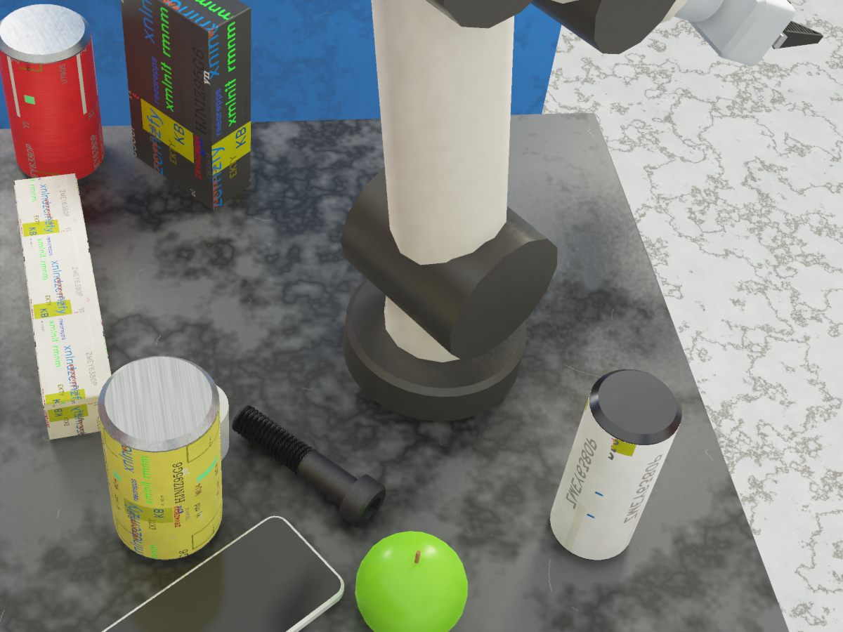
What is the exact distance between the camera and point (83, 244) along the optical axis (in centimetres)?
89.0

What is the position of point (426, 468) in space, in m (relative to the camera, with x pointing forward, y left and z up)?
(0.843, -0.003, -0.100)

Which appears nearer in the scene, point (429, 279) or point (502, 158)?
point (502, 158)

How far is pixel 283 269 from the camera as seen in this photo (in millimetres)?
945

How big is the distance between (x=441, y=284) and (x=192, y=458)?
0.184m

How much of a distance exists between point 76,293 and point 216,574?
0.221 m

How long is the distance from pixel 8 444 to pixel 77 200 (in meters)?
0.191

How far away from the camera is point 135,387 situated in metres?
0.711

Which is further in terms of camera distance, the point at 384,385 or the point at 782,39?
the point at 782,39

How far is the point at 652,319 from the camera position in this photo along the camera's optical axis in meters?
0.950

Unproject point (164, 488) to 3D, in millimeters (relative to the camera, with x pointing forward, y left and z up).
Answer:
(717, 143, -96)

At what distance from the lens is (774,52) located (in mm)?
2699

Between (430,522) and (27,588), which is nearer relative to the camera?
(27,588)

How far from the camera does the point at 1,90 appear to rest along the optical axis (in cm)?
116.9

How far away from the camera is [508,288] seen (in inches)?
31.56

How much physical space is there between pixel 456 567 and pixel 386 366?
164mm

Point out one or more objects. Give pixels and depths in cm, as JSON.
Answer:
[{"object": "bolt", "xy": [312, 467], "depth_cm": 80.6}]

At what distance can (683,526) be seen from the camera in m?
0.834
